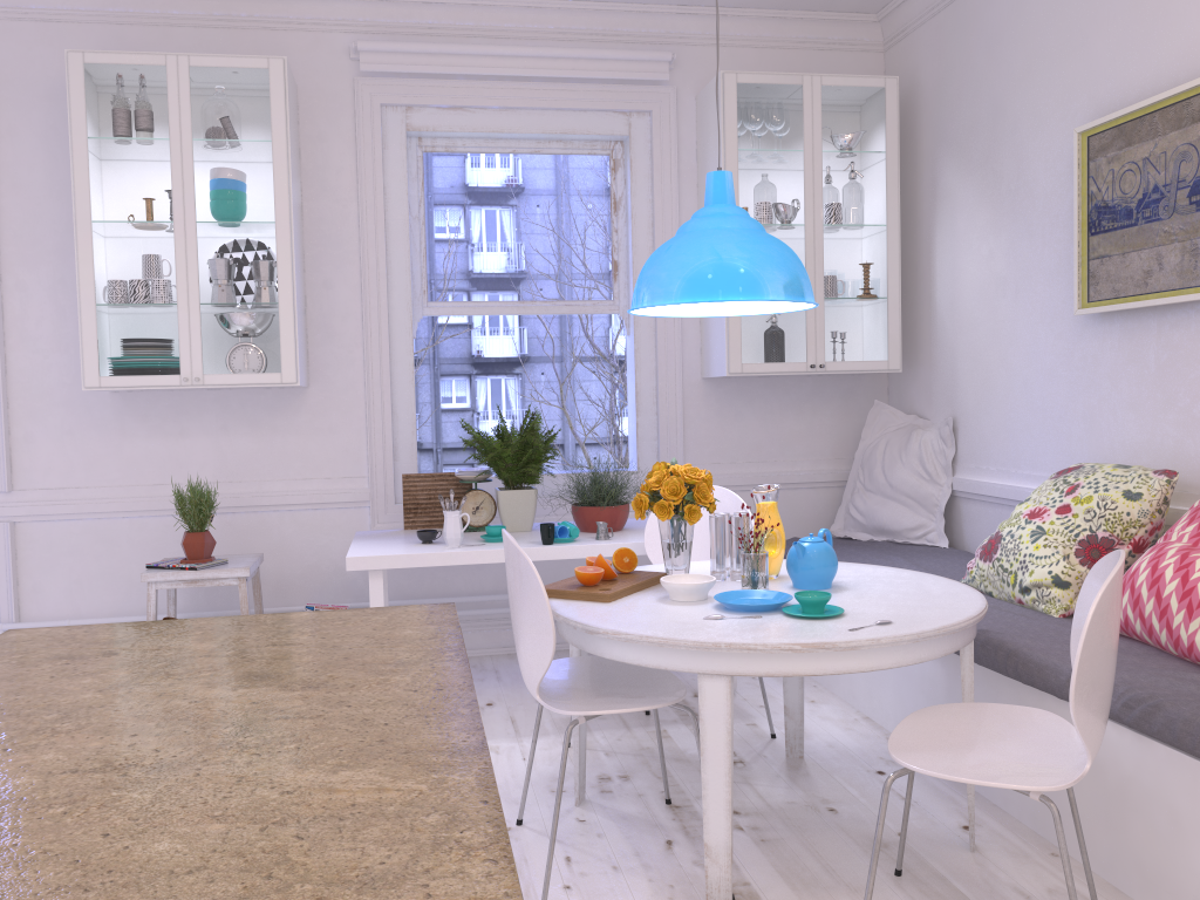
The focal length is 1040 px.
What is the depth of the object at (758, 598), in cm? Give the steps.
Edge pixels: (714, 599), (792, 599)
Real size ~ 19.4 cm
Apparent size = 792 - 714 = 78 px
Depth = focal length * real size / apparent size = 1040 * 19.4 / 78 = 258.7 cm
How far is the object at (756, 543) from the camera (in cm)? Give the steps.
Edge pixels: (752, 491), (766, 588)
Real size ~ 26.3 cm
Apparent size = sqrt((766 - 752)**2 + (588 - 491)**2) = 98 px
Depth = focal length * real size / apparent size = 1040 * 26.3 / 98 = 279.1 cm
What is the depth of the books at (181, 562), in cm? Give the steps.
Edge pixels: (146, 564), (227, 563)
Real size ~ 32.0 cm
Apparent size = sqrt((227 - 146)**2 + (564 - 563)**2) = 81 px
Depth = focal length * real size / apparent size = 1040 * 32.0 / 81 = 410.9 cm
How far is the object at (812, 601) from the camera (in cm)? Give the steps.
Edge pixels: (794, 595), (831, 595)
Real size ~ 8.8 cm
Apparent size = 831 - 794 = 37 px
Depth = focal length * real size / apparent size = 1040 * 8.8 / 37 = 247.4 cm
